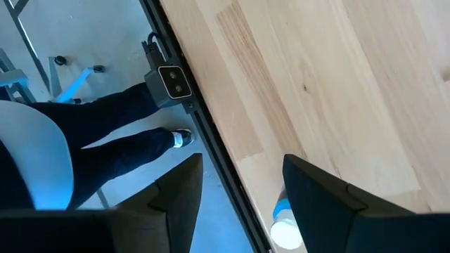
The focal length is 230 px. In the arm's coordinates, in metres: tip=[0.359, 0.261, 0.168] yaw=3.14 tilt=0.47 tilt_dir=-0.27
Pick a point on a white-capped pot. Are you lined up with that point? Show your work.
White-capped pot: pixel (284, 228)
Spot straight below the gripper: (300, 108)
Offset right in the image ≈ 0.008 m, ignoring height (the point only appears left of the landing spot because of the viewpoint)
Offset up in the image ≈ -0.090 m
Image right, in the arm's axes = (cos(yaw), sin(yaw)) = (cos(3.14), sin(3.14)) = (-1.000, 0.002)
Image up, in the arm's axes = (-sin(yaw), cos(yaw)) = (-0.002, -1.000)
Move = offset right × image right + offset up × image up = 0.008 × (-1.000, 0.002) + (-0.090) × (-0.002, -1.000) = (-0.008, 0.090) m
Goal = tip + move = (0.359, 0.261) + (-0.008, 0.090) = (0.351, 0.351) m
Length of the move = √((-0.008)² + 0.090²) = 0.090 m
Lined up (within 0.02 m)? 0.090 ≥ 0.02, so no
